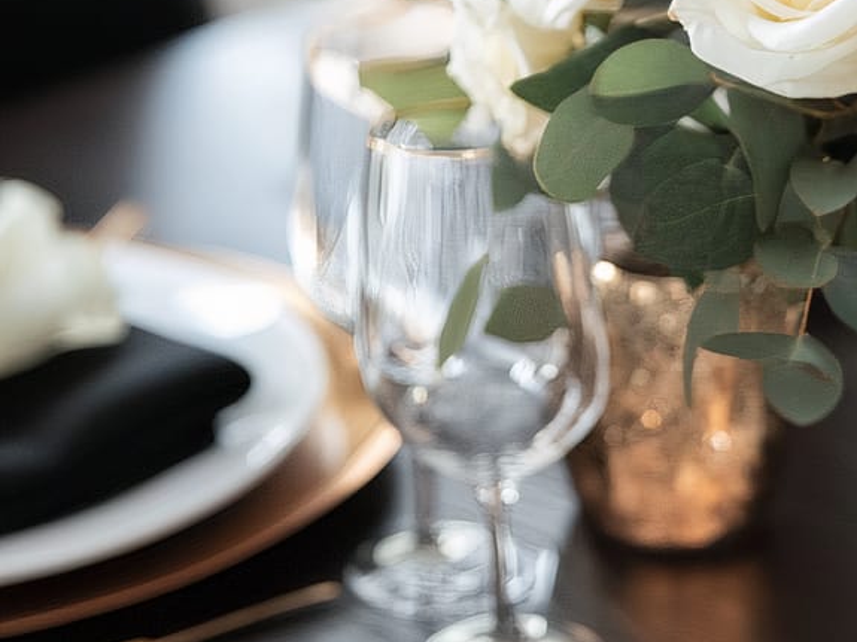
> I'd like the distance from the camera to the gold votive holder @ (671, 426). [feet] Leave out the unit.
4.4
> How long is the gold votive holder @ (671, 426), measured along its longest visible side? [feet] Leave out the unit.
0.3
